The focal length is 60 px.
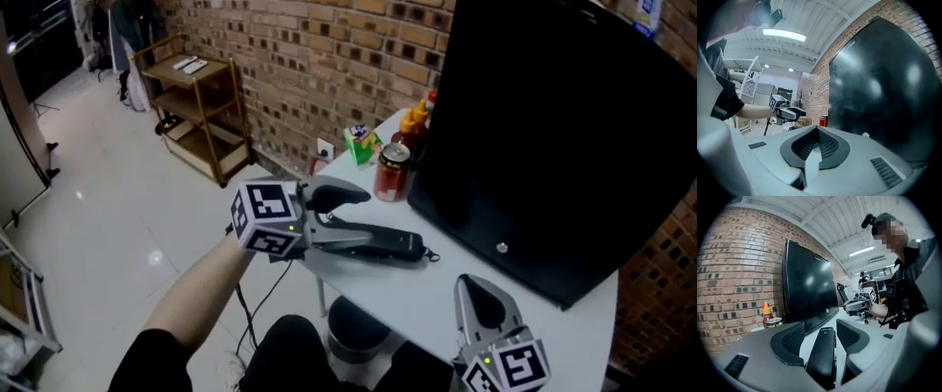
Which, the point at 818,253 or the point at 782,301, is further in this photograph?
the point at 818,253

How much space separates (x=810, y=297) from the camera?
0.875ft

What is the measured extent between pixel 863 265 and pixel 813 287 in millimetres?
5336

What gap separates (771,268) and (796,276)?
44.4 cm

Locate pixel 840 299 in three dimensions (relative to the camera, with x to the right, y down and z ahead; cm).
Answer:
(59.6, 20.2, 168.3)

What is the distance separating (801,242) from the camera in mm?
791

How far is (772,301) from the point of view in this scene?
0.409m

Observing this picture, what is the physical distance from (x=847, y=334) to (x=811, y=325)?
0.215 m

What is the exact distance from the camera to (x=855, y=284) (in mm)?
3925

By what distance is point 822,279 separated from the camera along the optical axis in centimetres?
35.9

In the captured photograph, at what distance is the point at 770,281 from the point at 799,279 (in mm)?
397

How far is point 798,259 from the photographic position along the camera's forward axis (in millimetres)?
246

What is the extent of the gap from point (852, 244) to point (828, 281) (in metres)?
3.119

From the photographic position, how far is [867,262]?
345.1 centimetres

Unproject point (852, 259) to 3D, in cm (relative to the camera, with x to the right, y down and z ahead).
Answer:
(205.9, -218.6, 312.7)

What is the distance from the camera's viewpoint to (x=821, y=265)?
1.257 feet

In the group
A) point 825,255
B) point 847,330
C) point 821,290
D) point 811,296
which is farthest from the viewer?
point 825,255

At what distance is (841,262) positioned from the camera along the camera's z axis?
11.171 ft

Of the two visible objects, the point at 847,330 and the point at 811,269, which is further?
the point at 811,269

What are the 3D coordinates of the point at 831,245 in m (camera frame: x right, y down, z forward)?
(0.497, -2.042, 2.009)

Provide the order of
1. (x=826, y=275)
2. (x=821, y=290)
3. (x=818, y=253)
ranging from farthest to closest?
(x=818, y=253) > (x=826, y=275) > (x=821, y=290)

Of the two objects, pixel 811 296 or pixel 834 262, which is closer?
pixel 811 296

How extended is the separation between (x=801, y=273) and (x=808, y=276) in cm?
4.4
